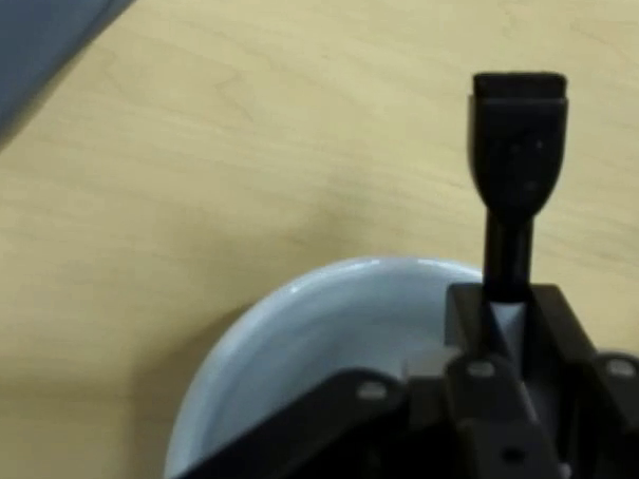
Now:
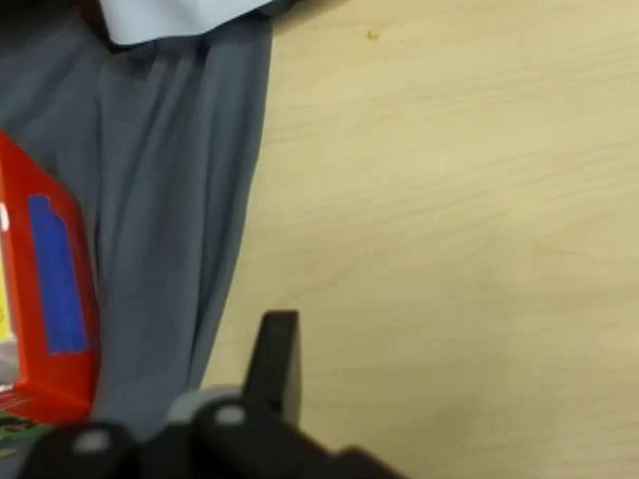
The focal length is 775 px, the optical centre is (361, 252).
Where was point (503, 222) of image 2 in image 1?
out of view
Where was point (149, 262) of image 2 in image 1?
out of view
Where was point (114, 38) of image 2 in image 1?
out of view
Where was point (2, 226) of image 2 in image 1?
out of view
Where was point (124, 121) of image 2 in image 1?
out of view
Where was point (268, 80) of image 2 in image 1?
out of view
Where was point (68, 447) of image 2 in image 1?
on the gripper
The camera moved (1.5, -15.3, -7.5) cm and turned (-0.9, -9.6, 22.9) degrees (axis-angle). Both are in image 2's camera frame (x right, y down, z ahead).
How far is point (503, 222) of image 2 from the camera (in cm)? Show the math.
Match in image 1: out of view, so can't triangulate
Depth ≈ 42.8 cm
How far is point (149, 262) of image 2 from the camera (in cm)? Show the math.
Match in image 1: out of view, so can't triangulate
Depth ≈ 41.4 cm
